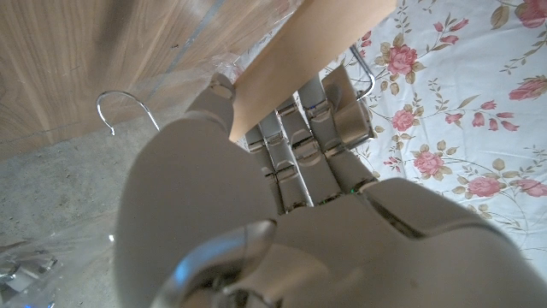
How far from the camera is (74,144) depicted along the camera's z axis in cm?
71.8

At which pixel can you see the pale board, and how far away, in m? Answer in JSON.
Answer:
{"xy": [298, 63], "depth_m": 0.105}

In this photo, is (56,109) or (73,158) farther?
(73,158)

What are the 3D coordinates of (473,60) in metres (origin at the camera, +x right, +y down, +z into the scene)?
(0.383, -0.170, 0.357)

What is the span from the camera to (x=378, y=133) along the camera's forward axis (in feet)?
1.728

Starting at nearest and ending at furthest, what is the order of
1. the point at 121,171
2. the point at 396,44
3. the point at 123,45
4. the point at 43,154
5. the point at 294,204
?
the point at 294,204 → the point at 123,45 → the point at 396,44 → the point at 43,154 → the point at 121,171

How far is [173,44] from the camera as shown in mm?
377

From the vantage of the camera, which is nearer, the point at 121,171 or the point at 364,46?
the point at 364,46

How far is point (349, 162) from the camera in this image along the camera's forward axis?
10.5 cm

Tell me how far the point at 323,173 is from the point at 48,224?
982 mm

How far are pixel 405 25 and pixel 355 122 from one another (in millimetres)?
433

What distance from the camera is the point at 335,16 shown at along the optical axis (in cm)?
9.0

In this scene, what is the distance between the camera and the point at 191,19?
1.071 feet

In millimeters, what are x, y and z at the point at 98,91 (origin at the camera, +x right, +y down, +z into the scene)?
(-383, -140, 426)

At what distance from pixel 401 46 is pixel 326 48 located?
438 millimetres

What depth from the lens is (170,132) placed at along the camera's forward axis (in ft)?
0.201

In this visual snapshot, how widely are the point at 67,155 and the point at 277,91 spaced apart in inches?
37.50

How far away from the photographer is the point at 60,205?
2.227ft
